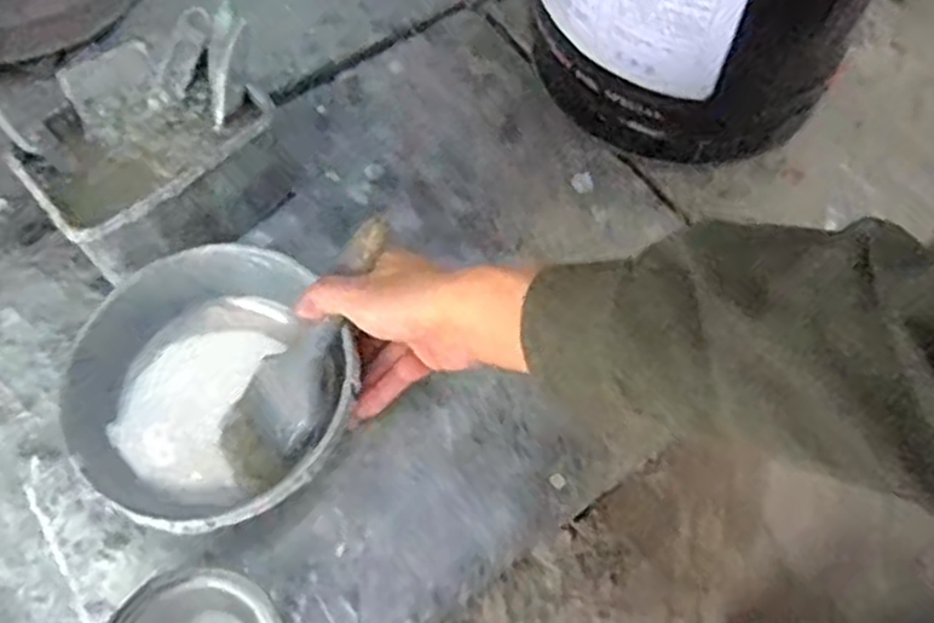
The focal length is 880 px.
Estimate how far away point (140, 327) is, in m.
0.508
